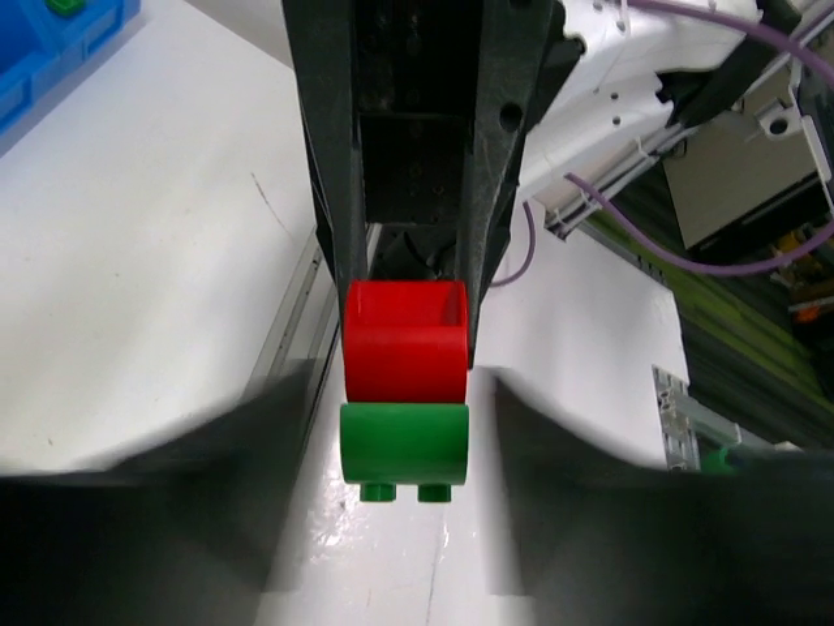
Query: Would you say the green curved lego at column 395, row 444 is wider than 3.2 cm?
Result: No.
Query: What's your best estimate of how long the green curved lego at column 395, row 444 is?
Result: Estimated 3.2 cm.
